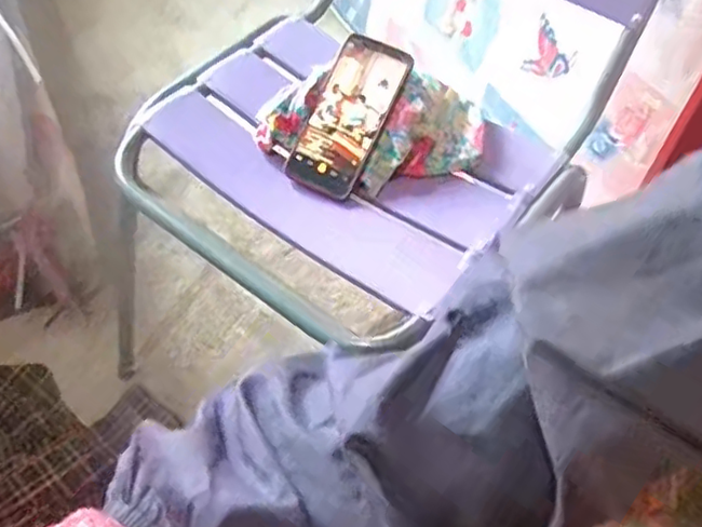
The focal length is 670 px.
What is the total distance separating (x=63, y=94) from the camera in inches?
55.48

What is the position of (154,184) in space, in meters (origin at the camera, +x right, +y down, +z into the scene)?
(-0.358, -0.145, 1.233)

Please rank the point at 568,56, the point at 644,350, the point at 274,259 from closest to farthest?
the point at 644,350 < the point at 568,56 < the point at 274,259

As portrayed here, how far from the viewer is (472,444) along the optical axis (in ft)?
0.673

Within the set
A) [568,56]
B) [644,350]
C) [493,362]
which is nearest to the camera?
[644,350]

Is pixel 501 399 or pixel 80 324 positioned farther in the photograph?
pixel 80 324

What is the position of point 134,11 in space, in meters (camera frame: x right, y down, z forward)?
(-0.547, -0.637, 1.705)

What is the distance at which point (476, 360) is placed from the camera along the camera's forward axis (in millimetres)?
215

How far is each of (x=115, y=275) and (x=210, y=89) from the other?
41.3cm

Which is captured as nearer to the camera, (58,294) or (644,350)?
(644,350)

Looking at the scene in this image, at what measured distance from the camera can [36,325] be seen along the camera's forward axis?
3.449 feet

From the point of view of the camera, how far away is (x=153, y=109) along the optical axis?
0.728 m

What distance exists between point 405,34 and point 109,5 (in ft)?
2.831

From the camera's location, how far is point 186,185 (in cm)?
127.1

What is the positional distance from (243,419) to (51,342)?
0.956m

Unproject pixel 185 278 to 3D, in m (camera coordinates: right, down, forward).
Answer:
(-0.279, 0.025, 1.137)

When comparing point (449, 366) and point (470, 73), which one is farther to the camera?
point (470, 73)

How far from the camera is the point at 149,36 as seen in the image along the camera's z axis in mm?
1635

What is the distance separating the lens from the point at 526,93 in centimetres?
108.1

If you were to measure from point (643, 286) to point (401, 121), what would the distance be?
1.710 ft

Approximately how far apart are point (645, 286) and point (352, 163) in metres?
0.505

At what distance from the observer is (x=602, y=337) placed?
0.195 m

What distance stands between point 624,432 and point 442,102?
0.560 metres
